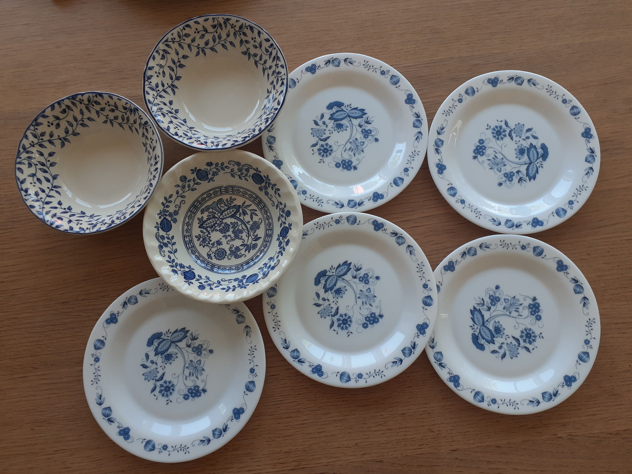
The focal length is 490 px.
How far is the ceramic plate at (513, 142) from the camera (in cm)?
56.7
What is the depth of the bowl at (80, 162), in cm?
55.0
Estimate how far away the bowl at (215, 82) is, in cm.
56.3
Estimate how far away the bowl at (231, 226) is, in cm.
54.4
